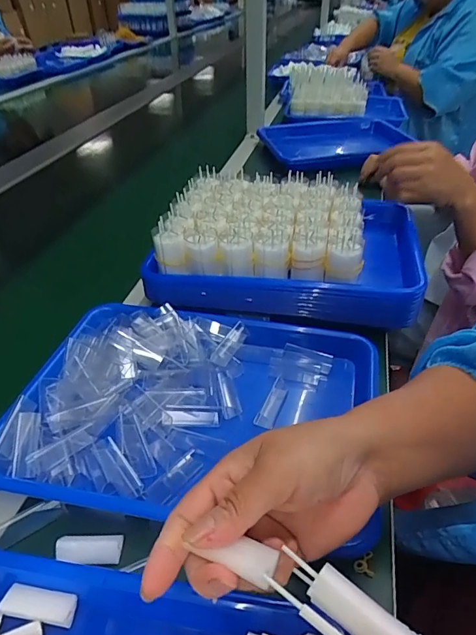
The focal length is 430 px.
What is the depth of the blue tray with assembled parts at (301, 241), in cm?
57.3
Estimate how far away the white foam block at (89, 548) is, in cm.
32.2
